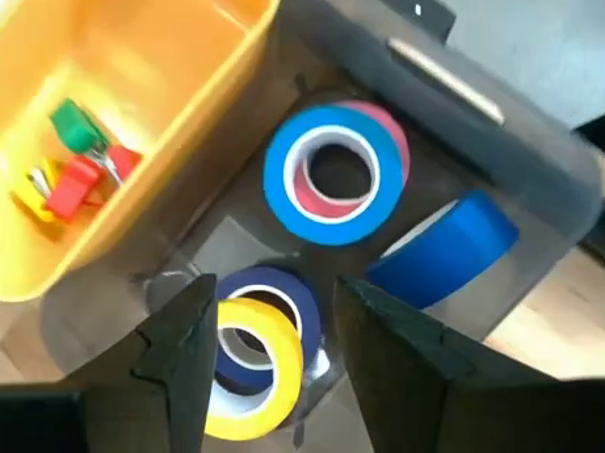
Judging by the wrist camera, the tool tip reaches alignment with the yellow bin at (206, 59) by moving up.
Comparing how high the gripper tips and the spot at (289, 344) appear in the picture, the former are higher.
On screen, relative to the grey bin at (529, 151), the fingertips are lower.
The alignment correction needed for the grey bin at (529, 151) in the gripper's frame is 0.101 metres right and 0.022 metres up.
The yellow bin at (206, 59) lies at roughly 0.256 metres from the camera.
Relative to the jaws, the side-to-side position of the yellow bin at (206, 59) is 0.032 metres left.
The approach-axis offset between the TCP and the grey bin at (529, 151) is 0.065 metres.
